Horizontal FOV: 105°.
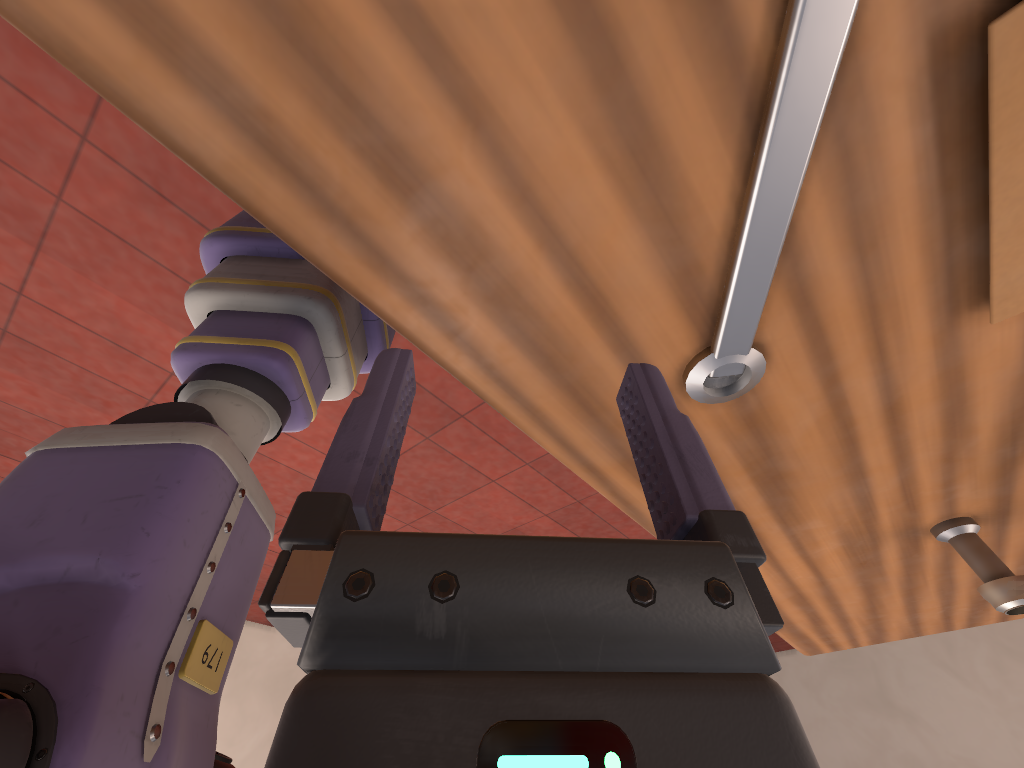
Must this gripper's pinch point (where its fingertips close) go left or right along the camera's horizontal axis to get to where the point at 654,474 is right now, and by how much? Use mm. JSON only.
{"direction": "right", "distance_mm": 34}

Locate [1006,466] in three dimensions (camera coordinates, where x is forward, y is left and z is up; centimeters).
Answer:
(40.9, -51.6, -8.6)

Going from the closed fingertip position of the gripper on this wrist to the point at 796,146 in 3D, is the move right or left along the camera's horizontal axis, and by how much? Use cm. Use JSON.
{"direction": "right", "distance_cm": 14.3}

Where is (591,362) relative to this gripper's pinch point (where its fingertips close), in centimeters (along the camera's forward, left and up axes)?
(17.6, -5.9, 1.4)

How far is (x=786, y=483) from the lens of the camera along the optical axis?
42.4cm

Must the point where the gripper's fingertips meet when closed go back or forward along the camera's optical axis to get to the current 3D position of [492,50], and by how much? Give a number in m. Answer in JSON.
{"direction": "forward", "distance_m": 0.051}

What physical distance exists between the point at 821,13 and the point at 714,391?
0.23 metres

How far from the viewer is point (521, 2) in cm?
17.0

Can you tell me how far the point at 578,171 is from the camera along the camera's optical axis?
215 millimetres

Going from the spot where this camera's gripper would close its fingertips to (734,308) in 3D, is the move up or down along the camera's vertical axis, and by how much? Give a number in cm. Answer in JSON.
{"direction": "up", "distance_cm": 4.8}

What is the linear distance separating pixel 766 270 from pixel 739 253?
0.077ft

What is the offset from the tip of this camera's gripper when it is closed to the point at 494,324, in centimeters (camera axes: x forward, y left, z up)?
(15.1, 1.5, 4.0)

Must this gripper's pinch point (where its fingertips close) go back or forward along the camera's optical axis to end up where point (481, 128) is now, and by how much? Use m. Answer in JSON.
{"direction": "forward", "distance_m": 0.071}

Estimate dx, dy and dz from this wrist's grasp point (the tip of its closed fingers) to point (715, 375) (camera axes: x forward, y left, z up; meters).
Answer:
(0.174, -0.155, 0.004)

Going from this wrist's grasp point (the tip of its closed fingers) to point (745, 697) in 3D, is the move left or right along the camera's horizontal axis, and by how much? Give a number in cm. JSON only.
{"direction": "right", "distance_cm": 2.9}

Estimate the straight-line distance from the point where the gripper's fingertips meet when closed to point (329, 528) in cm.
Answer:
7.4

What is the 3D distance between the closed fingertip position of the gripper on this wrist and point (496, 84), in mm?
154

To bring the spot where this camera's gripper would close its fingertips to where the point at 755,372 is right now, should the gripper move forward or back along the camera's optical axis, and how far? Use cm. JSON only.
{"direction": "forward", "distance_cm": 17.1}

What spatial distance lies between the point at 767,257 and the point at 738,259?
0.02 m

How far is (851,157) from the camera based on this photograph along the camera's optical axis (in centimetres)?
21.3
